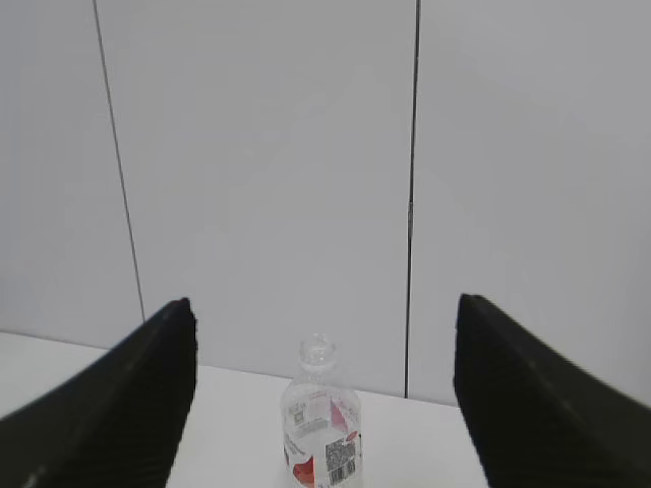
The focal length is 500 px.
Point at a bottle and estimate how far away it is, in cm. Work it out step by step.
Location: (320, 423)
Endpoints: (282, 412), (360, 410)
Apparent size = √((360 − 282)² + (412 − 410)²) = 78 px
Actual size ≈ 6.5 cm
Depth = focal length × actual size ÷ apparent size = 500 × 6.5 ÷ 78 = 41.7 cm
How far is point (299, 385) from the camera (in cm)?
41.4
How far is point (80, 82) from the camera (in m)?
0.625
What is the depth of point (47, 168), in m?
0.691
